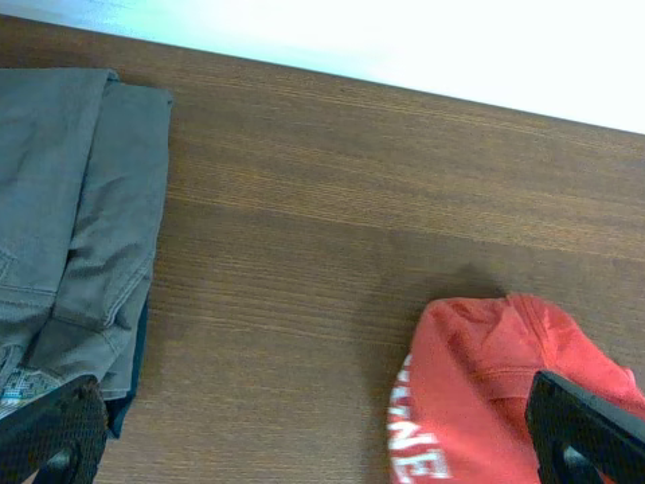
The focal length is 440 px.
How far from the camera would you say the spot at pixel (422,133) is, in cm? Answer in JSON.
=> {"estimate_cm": 43.5}
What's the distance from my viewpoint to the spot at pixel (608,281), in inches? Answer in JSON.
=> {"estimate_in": 17.3}
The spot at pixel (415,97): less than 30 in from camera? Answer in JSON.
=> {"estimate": true}
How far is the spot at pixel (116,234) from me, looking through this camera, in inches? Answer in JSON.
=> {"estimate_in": 11.6}
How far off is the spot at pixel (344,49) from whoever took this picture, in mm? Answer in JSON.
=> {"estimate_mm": 394}
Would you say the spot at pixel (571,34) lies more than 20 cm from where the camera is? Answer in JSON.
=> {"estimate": true}
